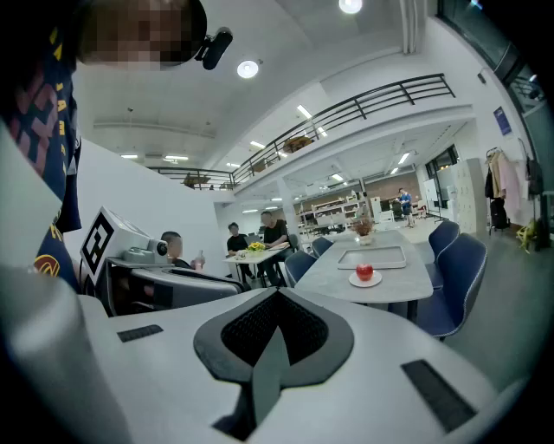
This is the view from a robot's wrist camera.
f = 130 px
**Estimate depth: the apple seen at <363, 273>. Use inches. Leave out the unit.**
19.7

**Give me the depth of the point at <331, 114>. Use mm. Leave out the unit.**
2637

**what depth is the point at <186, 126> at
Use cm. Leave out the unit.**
382.4

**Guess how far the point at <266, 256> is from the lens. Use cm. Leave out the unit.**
145.1

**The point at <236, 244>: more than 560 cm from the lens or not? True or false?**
False

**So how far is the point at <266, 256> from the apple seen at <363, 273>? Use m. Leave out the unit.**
1.091

